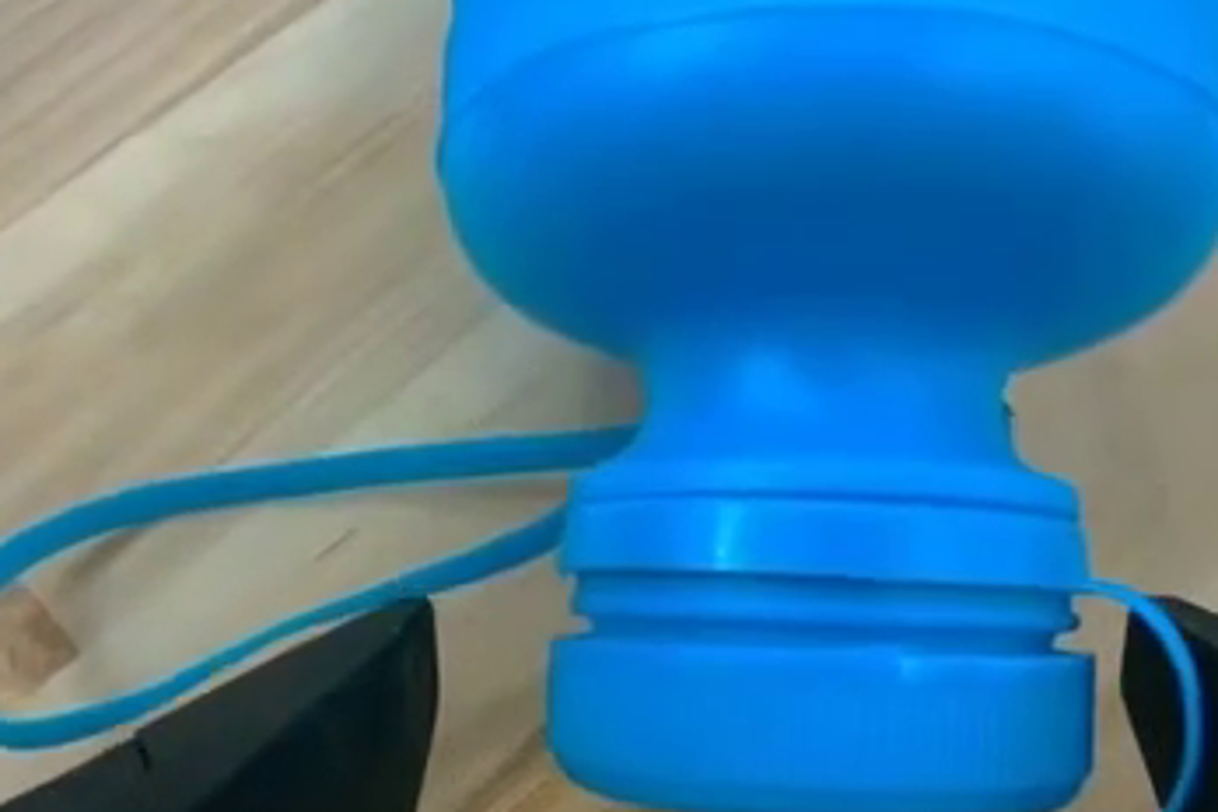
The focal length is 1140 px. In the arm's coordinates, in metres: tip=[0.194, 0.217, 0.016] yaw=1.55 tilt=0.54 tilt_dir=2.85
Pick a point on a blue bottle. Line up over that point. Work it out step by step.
Blue bottle: at (841, 257)
Spot straight below the gripper: (794, 640)
Offset right in the image ≈ -0.005 m, ignoring height (the point only appears right of the landing spot because of the viewpoint)
Offset up in the image ≈ 0.027 m
Image right, in the arm's axes = (cos(yaw), sin(yaw)) = (cos(1.55), sin(1.55)) = (0.021, 1.000)
Image up, in the arm's axes = (-sin(yaw), cos(yaw)) = (-1.000, 0.021)
Move = offset right × image right + offset up × image up = -0.005 × (0.021, 1.000) + 0.027 × (-1.000, 0.021) = (-0.027, -0.004) m
Goal = tip + move = (0.194, 0.217) + (-0.027, -0.004) = (0.167, 0.213) m
Distance to move = √((-0.027)² + (-0.004)²) = 0.027 m
Lined up to begin with (within 0.02 m)? 0.027 ≥ 0.02, so no
